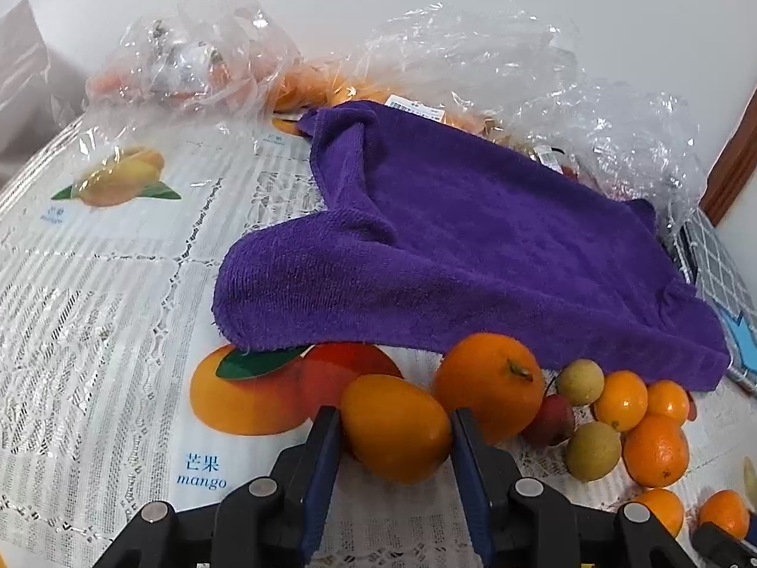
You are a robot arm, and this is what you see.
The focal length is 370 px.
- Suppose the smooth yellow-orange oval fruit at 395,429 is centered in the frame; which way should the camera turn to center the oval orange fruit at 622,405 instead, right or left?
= right
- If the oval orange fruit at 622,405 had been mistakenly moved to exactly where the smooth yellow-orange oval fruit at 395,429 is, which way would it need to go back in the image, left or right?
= right
